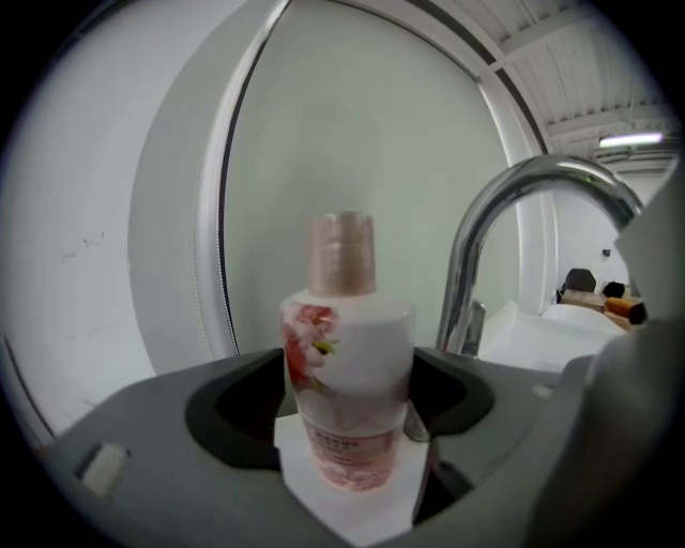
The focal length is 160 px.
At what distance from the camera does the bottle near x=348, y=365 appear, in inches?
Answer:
3 in
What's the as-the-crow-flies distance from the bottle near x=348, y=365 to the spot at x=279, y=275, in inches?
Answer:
9 in
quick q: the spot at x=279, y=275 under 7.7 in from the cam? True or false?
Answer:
false
